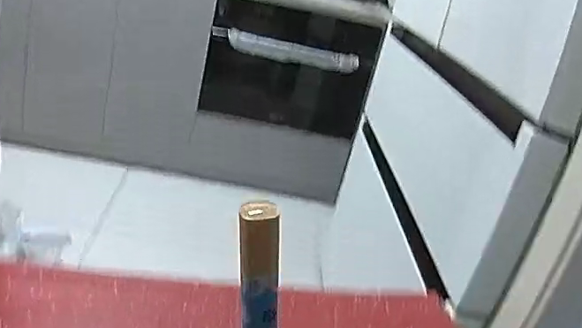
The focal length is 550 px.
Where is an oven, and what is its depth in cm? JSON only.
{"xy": [287, 67], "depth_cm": 186.2}
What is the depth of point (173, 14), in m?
1.77
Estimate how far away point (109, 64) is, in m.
1.86
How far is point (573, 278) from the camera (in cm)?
50.0
